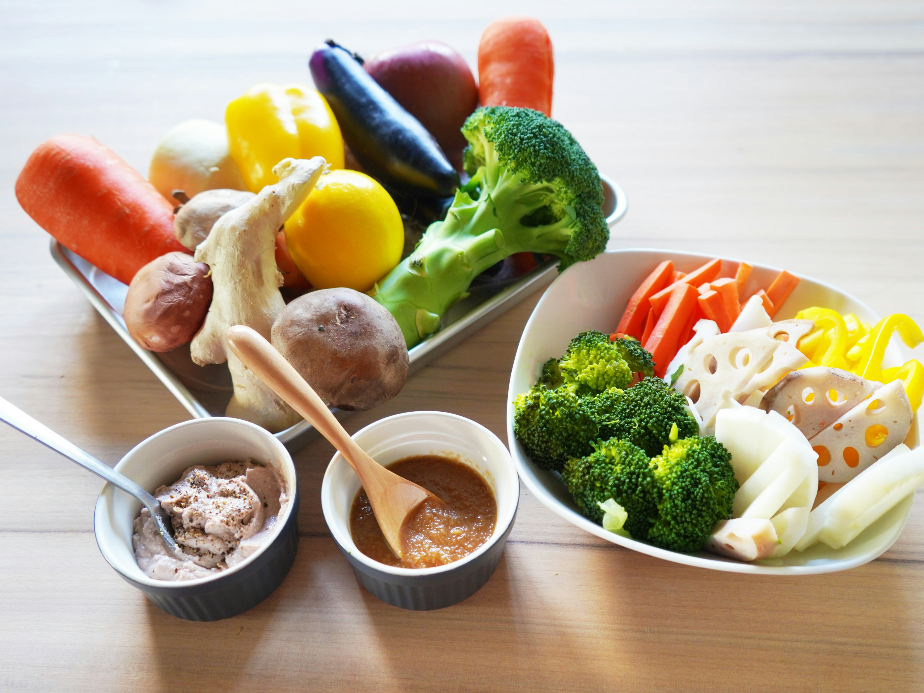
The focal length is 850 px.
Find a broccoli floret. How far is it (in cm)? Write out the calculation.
Position in the image: (499, 215)
Opposite edges: (394, 315), (577, 142)
Span in pixels = sqrt((577 - 394)**2 + (315 - 142)**2) = 252 px
True span ~ 12.2 cm
Depth = focal length * true span / span in pixels = 850 * 12.2 / 252 = 41.2 cm
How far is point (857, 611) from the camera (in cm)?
33.5
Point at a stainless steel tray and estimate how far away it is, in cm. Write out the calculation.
Position in the image: (217, 380)
Opposite edges: (131, 345), (625, 212)
Span in pixels = sqrt((625 - 131)**2 + (345 - 212)**2) = 512 px
True span ~ 24.5 cm
Depth = focal length * true span / span in pixels = 850 * 24.5 / 512 = 40.7 cm
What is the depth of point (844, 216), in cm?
50.5
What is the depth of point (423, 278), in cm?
40.6
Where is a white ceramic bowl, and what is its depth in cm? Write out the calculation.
Position in the image: (601, 311)
Opposite edges: (543, 298), (881, 552)
Span in pixels = sqrt((881 - 543)**2 + (552 - 298)**2) = 423 px
True span ~ 19.5 cm
Depth = focal length * true span / span in pixels = 850 * 19.5 / 423 = 39.2 cm
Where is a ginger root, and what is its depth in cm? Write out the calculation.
Position in the image: (251, 285)
Opposite edges: (232, 416), (273, 167)
Span in pixels = sqrt((273 - 232)**2 + (416 - 167)**2) = 252 px
True span ~ 11.0 cm
Depth = focal length * true span / span in pixels = 850 * 11.0 / 252 = 37.1 cm
